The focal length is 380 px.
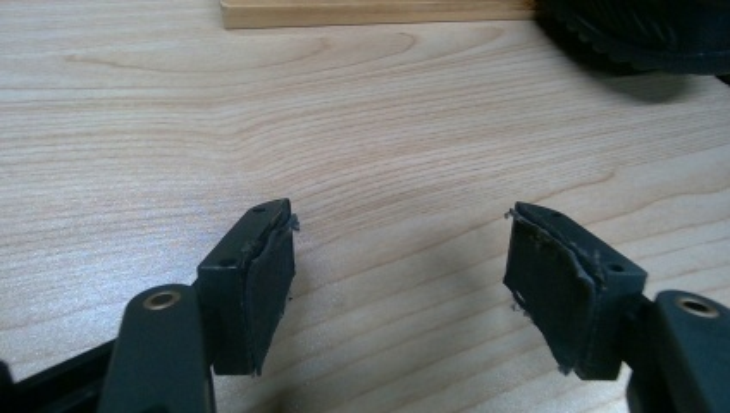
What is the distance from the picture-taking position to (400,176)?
5.22 inches

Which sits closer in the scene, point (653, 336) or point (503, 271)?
point (653, 336)

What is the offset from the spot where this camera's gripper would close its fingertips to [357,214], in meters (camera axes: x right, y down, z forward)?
(-0.012, -0.005, 0.008)

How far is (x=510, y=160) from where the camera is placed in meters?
0.14

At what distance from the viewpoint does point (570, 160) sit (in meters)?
0.15

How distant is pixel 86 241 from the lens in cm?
10.3

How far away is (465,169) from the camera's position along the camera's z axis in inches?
5.47

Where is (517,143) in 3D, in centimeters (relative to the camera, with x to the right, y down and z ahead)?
(6.1, -2.6, 15.1)

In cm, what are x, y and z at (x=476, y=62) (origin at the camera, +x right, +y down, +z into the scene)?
(5.2, -6.8, 17.5)

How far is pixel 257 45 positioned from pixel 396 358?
13.4 centimetres

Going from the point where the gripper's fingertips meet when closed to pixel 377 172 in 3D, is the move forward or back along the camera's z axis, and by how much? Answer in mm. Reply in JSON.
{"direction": "forward", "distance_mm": 18}

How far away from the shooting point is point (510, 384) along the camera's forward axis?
0.10 metres

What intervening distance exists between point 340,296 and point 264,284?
1.51 inches

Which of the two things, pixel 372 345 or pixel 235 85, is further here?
pixel 235 85

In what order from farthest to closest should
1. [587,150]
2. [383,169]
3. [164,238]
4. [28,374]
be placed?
[587,150]
[383,169]
[164,238]
[28,374]

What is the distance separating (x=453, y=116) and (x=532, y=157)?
35 mm

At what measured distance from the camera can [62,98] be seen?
127mm

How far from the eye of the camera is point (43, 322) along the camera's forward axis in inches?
3.59

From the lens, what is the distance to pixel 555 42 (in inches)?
7.71

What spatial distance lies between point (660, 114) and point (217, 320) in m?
0.21

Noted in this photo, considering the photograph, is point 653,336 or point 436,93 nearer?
point 653,336

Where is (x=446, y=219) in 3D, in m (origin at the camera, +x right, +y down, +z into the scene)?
(0.027, 0.004, 0.126)

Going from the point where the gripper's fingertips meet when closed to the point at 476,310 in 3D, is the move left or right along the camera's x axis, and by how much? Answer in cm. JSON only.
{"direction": "right", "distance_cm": 2.3}

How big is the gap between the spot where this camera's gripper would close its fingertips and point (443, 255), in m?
0.02

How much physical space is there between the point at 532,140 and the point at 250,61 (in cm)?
12.0

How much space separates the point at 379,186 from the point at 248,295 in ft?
0.24

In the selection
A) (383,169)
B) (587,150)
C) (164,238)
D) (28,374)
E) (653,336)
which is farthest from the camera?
(587,150)
